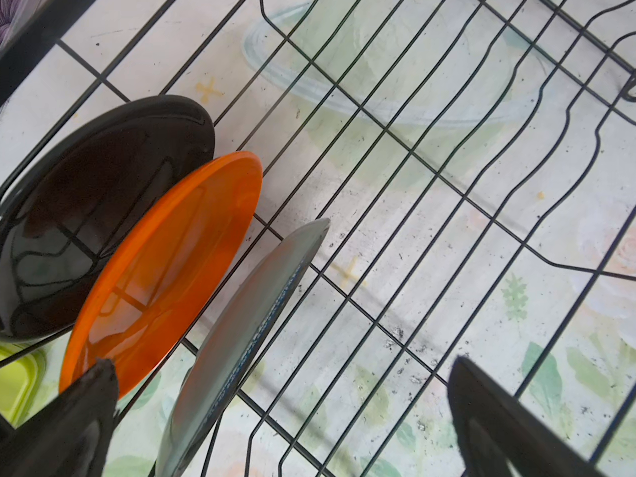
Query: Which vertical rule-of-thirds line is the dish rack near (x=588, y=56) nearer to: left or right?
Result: right
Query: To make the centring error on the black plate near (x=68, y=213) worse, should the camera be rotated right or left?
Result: right
